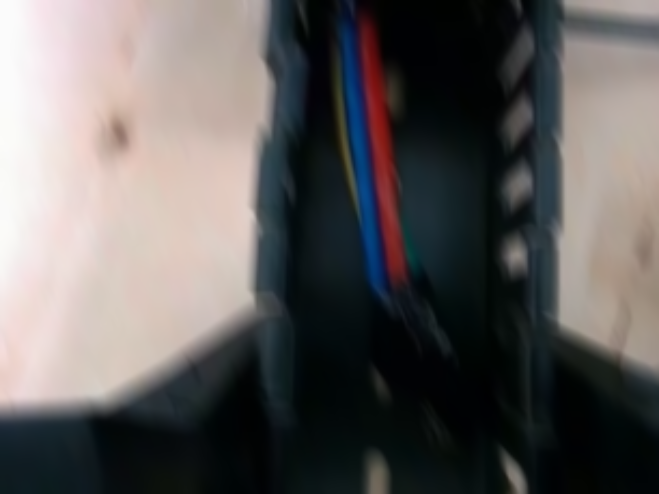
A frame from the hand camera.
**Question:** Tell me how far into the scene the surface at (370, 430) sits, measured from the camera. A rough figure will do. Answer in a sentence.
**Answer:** Looking through the camera, the surface at (370, 430) is about 10 cm away.

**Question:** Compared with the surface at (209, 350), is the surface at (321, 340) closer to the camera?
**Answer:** no

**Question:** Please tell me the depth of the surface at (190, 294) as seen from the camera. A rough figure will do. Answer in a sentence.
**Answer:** The z-distance from the camera to the surface at (190, 294) is 11 cm.

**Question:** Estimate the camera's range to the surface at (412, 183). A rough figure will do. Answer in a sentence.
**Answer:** The depth of the surface at (412, 183) is 11 cm.

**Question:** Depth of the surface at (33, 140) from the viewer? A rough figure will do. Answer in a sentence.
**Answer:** In this image, the depth of the surface at (33, 140) is roughly 12 cm.

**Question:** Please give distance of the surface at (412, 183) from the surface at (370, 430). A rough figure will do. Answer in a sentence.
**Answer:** The distance from the surface at (412, 183) to the surface at (370, 430) is 6 cm.

